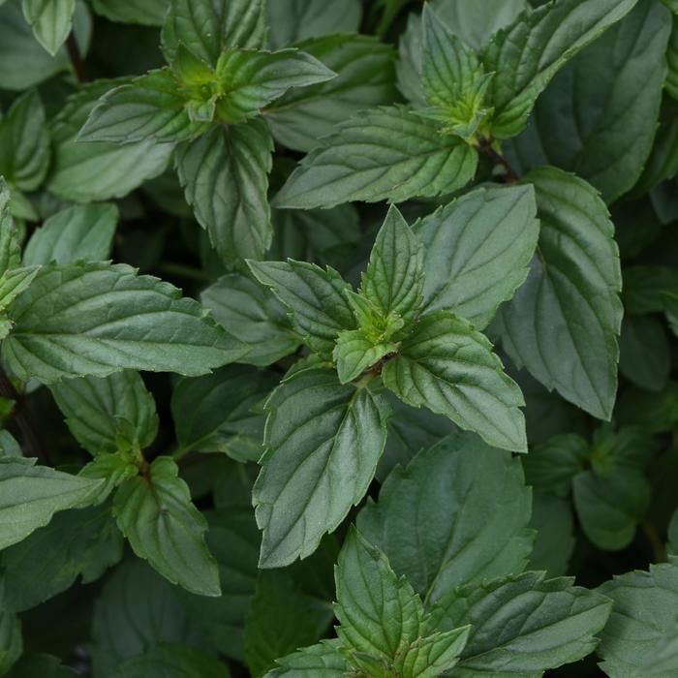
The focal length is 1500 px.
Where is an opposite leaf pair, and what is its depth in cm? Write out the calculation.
Location: (393, 352)
Endpoints: (262, 564), (527, 186)
Apparent size = √((527 - 262)² + (564 - 186)²) = 462 px
Actual size ≈ 10.0 cm
Distance = focal length × actual size / apparent size = 1500 × 10.0 / 462 = 32.5 cm
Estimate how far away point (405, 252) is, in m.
0.324
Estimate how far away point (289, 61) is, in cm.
34.5
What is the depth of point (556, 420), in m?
0.404
